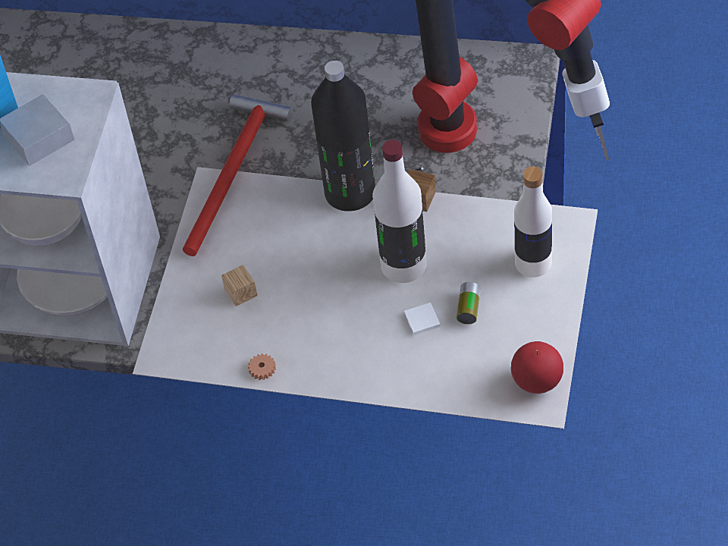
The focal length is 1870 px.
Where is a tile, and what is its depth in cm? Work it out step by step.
Position in the image: (422, 318)
Edge pixels: (409, 323), (435, 314)
Apparent size = √((435 − 409)² + (323 − 314)²) = 28 px
Real size ≈ 4.5 cm
Distance = focal length × real size / apparent size = 1870 × 4.5 / 28 = 300.5 cm
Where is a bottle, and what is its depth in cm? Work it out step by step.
Position in the image: (533, 227)
Edge pixels: (514, 221), (551, 221)
Apparent size = 551 − 514 = 37 px
Real size ≈ 5.8 cm
Distance = focal length × real size / apparent size = 1870 × 5.8 / 37 = 293.1 cm
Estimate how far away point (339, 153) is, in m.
3.03
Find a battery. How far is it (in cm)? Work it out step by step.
Position in the image: (468, 302)
Edge pixels: (465, 324), (471, 282)
Apparent size = √((471 − 465)² + (324 − 282)²) = 42 px
Real size ≈ 6.8 cm
Distance = focal length × real size / apparent size = 1870 × 6.8 / 42 = 302.8 cm
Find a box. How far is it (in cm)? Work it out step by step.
Position in the image: (36, 130)
Edge pixels: (11, 144), (61, 114)
Apparent size = √((61 − 11)² + (144 − 114)²) = 58 px
Real size ≈ 8.6 cm
Distance = focal length × real size / apparent size = 1870 × 8.6 / 58 = 277.3 cm
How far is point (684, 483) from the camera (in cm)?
378.9
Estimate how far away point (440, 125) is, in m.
3.19
